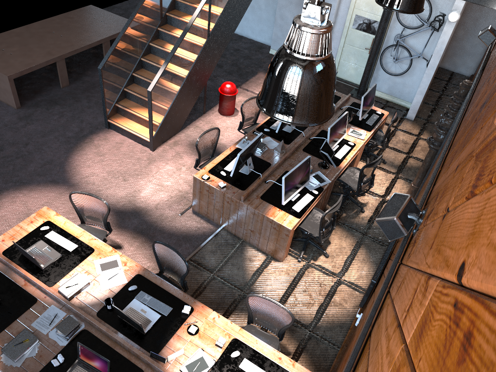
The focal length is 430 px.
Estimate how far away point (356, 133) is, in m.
7.895
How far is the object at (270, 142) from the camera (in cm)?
743.6
